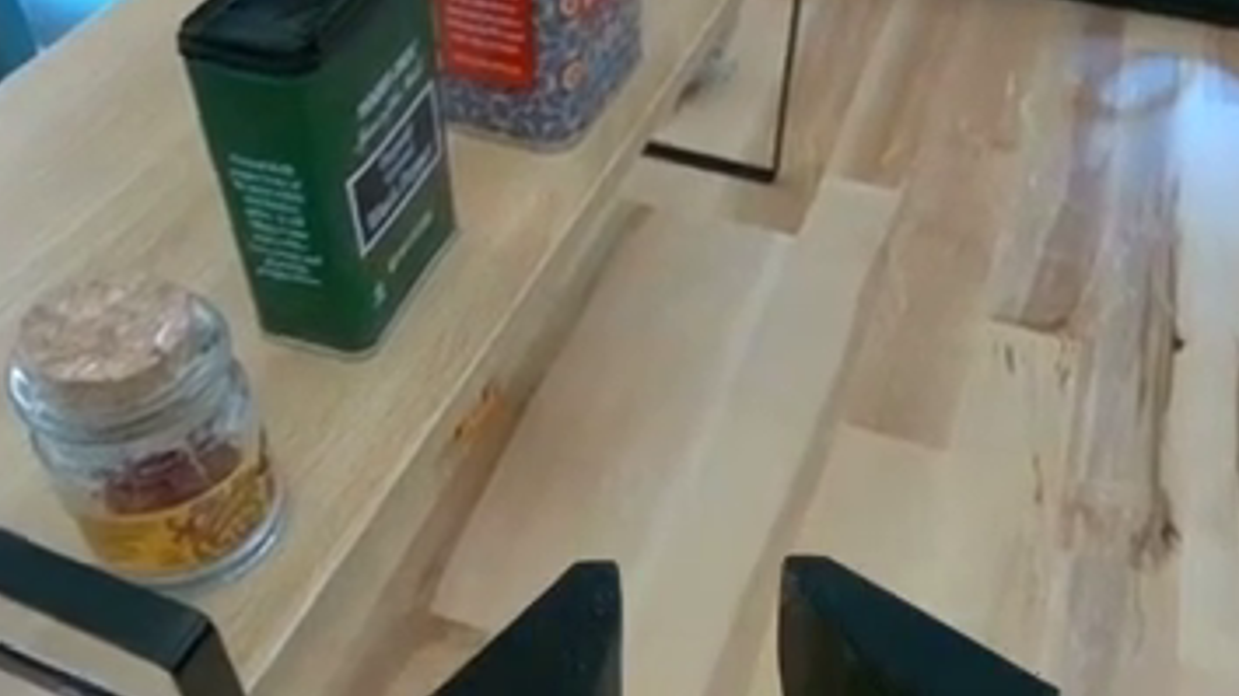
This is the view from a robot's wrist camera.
The real-world width of the round jar is close to 1.5 inches.
At its longest, the round jar measures roughly 2.4 inches.
